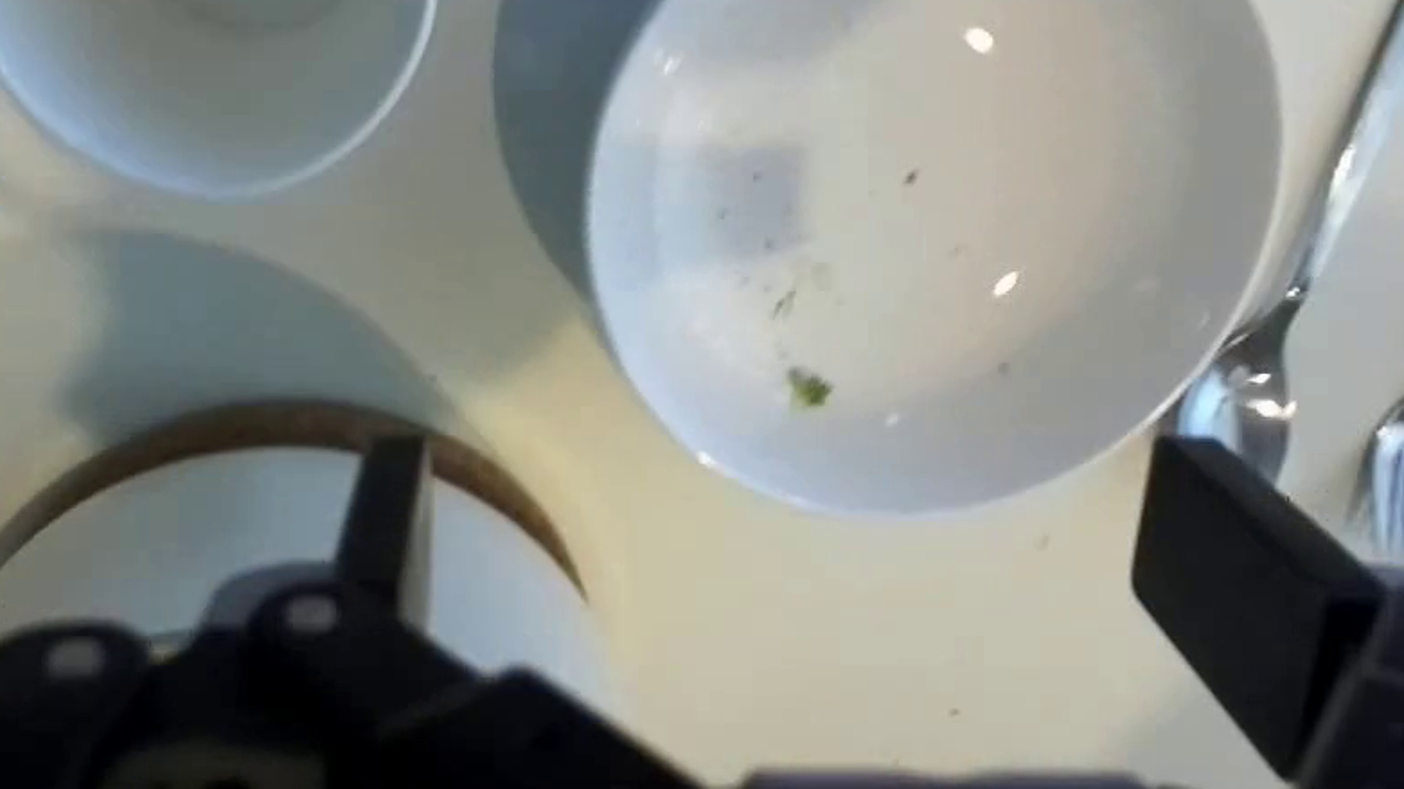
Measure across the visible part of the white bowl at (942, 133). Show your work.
Actual size ~ 17.8 cm
Edges: (615, 353), (1250, 3)
Size in pixels = sqrt((1250 - 615)**2 + (353 - 3)**2) = 725 px
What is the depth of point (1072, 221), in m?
0.379
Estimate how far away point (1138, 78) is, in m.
0.358
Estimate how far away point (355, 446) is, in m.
0.384
